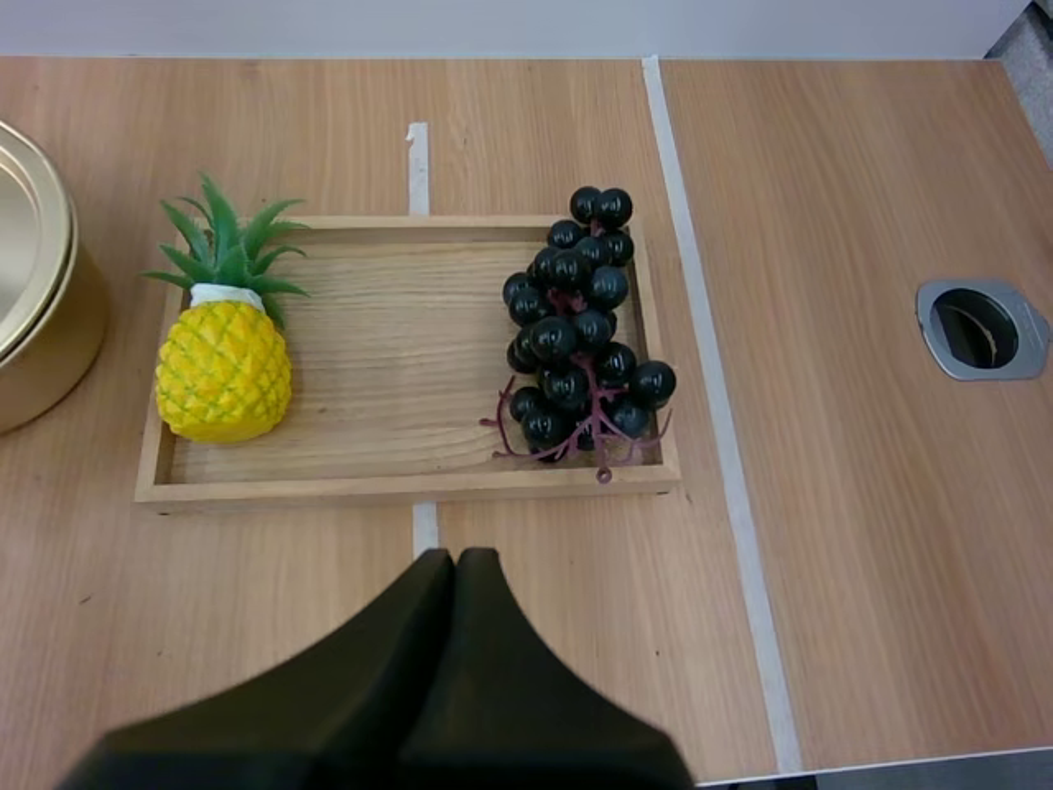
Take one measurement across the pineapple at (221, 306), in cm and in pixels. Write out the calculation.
Physical size ≈ 10.9 cm
Opposite edges: (202, 441), (235, 217)
Size in pixels = √((235 - 202)² + (441 - 217)²) = 226 px
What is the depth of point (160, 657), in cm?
29.6
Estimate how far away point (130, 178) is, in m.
0.388
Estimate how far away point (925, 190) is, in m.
0.428
